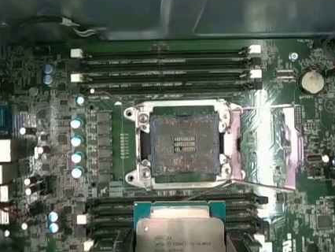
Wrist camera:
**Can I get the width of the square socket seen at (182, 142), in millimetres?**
Approximately 88 mm

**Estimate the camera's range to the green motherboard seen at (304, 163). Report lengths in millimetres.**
Approximately 275 mm

